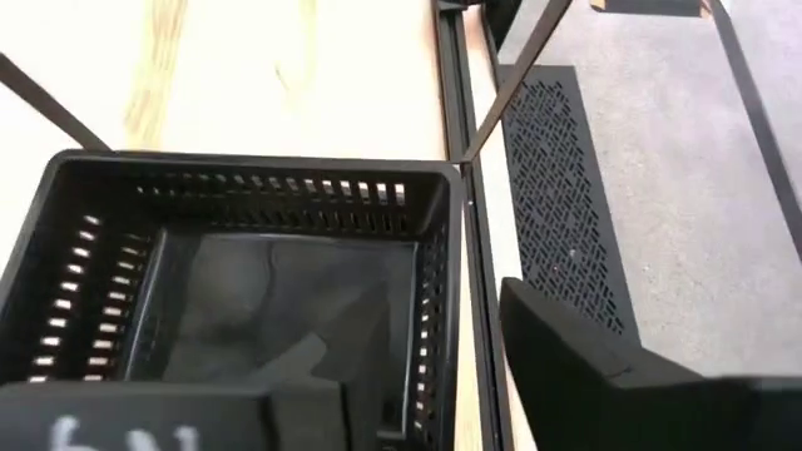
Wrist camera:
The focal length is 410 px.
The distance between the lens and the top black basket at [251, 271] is 206 millimetres.
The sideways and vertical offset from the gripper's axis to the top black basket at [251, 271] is 88 millimetres left and 38 millimetres down.
